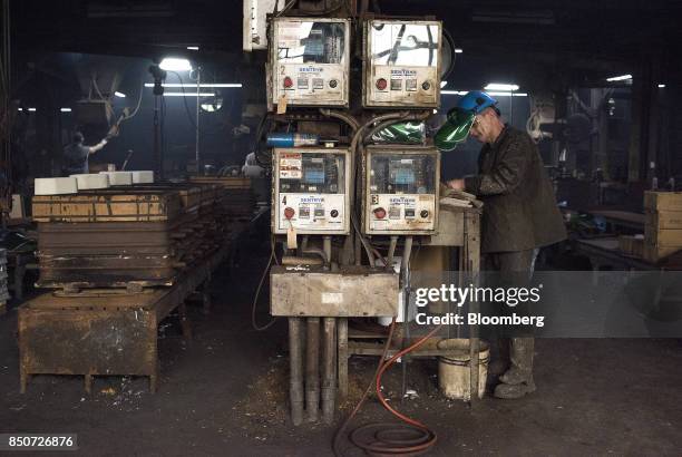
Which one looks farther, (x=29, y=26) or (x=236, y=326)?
(x=29, y=26)

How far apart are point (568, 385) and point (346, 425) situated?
170cm

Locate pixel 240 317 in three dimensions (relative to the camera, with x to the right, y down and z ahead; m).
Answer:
(-0.94, 0.83, 6.55)

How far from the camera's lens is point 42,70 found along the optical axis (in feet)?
44.8

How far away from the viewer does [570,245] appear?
866 cm

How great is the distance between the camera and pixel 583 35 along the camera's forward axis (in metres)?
11.1

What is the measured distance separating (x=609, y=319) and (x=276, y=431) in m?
3.73

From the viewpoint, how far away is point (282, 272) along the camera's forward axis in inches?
145

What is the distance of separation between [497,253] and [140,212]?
2330mm

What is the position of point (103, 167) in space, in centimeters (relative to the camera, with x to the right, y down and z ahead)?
(-357, -91, 1053)

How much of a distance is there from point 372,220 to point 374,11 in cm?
160

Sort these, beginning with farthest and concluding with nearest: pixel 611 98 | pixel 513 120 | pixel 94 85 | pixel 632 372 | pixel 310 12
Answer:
pixel 513 120, pixel 611 98, pixel 94 85, pixel 632 372, pixel 310 12

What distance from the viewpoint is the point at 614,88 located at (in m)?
17.7

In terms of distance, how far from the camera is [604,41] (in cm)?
1169

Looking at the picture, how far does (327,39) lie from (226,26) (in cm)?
743

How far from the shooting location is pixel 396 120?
13.2ft

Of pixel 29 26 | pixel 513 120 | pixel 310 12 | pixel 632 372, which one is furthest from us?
pixel 513 120

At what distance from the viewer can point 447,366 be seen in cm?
427

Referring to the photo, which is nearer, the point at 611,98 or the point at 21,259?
the point at 21,259

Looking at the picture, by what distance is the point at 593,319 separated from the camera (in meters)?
6.40

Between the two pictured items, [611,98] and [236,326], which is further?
[611,98]

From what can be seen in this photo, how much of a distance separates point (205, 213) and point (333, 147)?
2.87 metres

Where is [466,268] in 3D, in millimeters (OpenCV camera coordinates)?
(751, 237, 4207)
